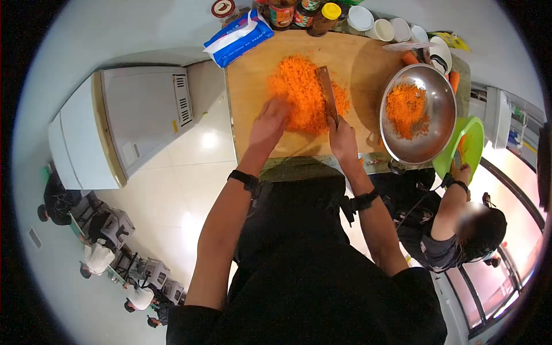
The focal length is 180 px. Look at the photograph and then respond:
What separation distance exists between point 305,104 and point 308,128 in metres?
0.081

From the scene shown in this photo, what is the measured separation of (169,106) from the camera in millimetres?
867

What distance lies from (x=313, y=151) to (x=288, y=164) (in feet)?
0.333

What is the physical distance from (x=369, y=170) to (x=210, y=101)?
116.4 centimetres

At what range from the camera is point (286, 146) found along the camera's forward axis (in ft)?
1.908

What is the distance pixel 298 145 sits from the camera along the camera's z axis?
580 millimetres

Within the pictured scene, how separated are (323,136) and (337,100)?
0.418 ft

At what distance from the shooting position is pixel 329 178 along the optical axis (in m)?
0.624

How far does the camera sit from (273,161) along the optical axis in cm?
61.4

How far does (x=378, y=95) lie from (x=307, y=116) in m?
0.268

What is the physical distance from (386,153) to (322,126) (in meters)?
0.305

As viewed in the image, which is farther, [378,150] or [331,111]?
[378,150]

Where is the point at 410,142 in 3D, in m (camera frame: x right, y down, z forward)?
(0.508, -0.100, 0.554)

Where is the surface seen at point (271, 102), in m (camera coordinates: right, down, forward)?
(-0.028, -0.174, 0.447)

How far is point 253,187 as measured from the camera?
391 millimetres

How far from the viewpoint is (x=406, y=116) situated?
20.24 inches

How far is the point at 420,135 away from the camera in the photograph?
0.536 metres

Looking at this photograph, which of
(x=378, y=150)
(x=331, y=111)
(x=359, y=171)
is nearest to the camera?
(x=359, y=171)

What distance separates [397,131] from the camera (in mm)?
552

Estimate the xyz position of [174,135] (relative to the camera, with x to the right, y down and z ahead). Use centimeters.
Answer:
(-65.4, -20.2, 92.9)

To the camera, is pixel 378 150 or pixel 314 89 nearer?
pixel 314 89

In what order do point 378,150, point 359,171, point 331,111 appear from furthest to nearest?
point 378,150 > point 331,111 > point 359,171
